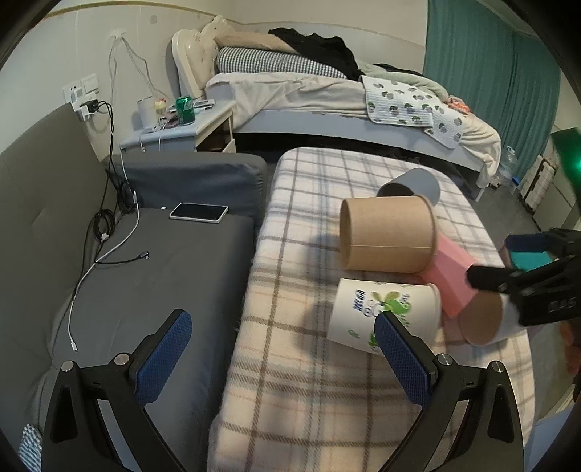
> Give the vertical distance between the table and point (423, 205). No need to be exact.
8 centimeters
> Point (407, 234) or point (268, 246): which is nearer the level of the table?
Point (268, 246)
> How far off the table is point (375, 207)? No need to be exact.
7 centimeters
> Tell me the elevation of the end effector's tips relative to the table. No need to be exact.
7 centimeters
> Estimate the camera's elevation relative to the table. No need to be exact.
19 centimeters
